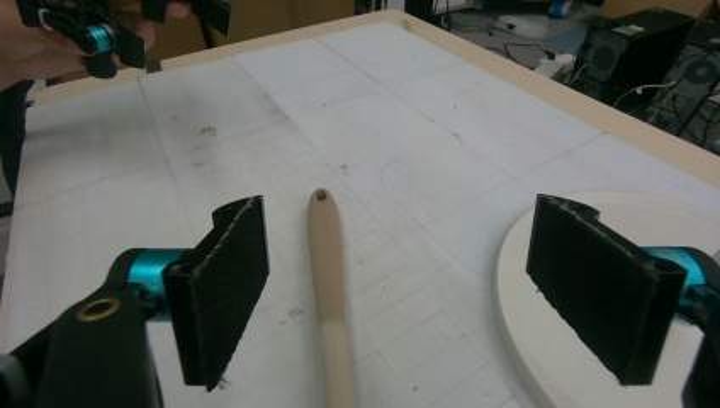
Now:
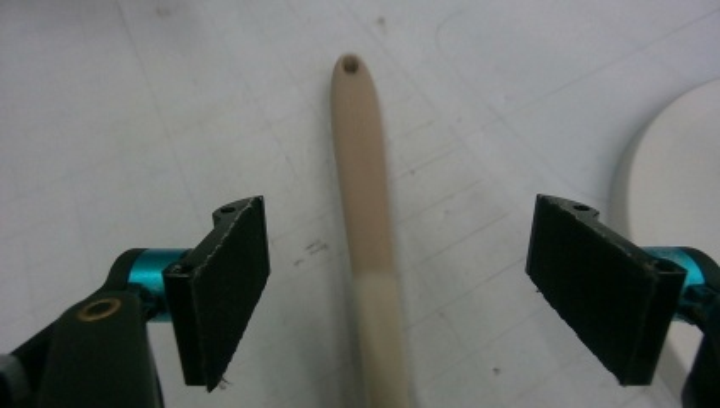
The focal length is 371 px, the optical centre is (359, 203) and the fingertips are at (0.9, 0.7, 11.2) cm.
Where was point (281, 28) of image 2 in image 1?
[276, 172]
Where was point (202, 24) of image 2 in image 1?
[223, 171]
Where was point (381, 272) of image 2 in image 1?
[336, 320]
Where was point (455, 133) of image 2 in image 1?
[391, 236]
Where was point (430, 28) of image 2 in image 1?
[376, 170]
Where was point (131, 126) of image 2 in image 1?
[171, 237]
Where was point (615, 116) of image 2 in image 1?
[497, 221]
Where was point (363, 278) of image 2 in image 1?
[325, 324]
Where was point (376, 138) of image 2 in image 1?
[336, 240]
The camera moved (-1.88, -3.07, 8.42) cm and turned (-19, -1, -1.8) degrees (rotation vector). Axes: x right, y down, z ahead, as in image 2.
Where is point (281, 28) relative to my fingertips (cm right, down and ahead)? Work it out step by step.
Match in image 1: (276, 172)
Lens distortion: small
With the camera's turn undone = (276, 172) rotated by (19, 1, 1.8) degrees = (279, 37)
Parallax in y = 37 - 28 = 9 px, too small to triangulate
Depth by eye: about 22.4 cm
Right of the camera: about -4.8 cm
Down from the camera: about -10.7 cm
Offset = (right, down, depth) - fingertips = (-4.8, -10.7, 22.4) - (0.9, 0.7, 11.2) = (-5.7, -11.4, 11.2) cm
Between the fingers? no
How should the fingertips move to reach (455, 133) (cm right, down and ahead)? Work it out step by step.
Match in image 1: (391, 236)
Lens distortion: small
With the camera's turn undone = (391, 236) rotated by (19, 1, 1.8) degrees = (399, 112)
Parallax in x = 399 - 455 = -56 px
Pixels from centre = 399 - 359 = 40 px
Depth = (focal length * move right - pixels from centre * move ahead) / parallax = (371 * (-1.88) - 40 * 8.42) / (-56) = (-697.48 - 336.8) / (-56) = -1034.28 / (-56) = 18.5 cm
Right of the camera = (x - centre x) * depth / focal length = (455 - 359) * 18.5 / 371 = 4.8 cm
Down from the camera = (y - centre y) * depth / focal length = (133 - 203) * 18.5 / 371 = -3.5 cm
Offset = (right, down, depth) - fingertips = (4.8, -3.5, 18.5) - (0.9, 0.7, 11.2) = (3.9, -4.2, 7.3) cm
Between the fingers? no
